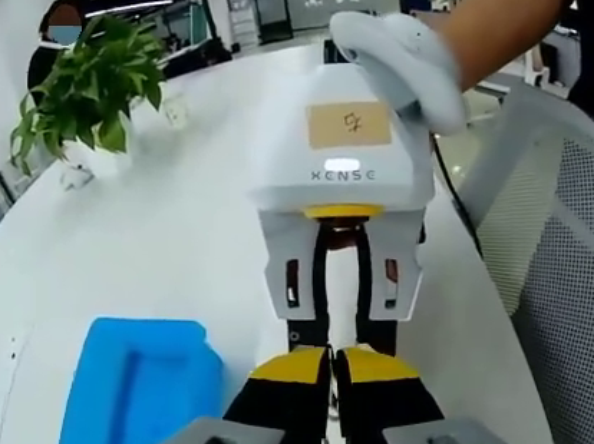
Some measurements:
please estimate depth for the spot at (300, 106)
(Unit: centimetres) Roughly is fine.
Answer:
around 9 cm
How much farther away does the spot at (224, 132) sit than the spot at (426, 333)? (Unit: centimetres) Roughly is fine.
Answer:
around 40 cm
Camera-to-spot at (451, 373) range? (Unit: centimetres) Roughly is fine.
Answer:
around 18 cm
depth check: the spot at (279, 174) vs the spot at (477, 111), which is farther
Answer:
the spot at (477, 111)
